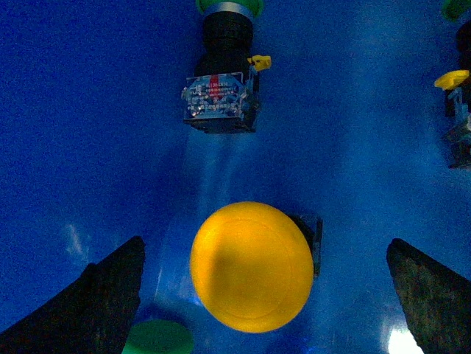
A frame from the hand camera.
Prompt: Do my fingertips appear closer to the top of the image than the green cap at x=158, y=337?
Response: Yes

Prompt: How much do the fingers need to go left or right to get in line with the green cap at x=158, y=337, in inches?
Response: Left by 1.9 in

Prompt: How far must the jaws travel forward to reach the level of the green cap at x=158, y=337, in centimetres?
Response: About 1.3 cm

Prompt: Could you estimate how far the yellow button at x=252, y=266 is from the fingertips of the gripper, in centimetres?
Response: About 1.5 cm

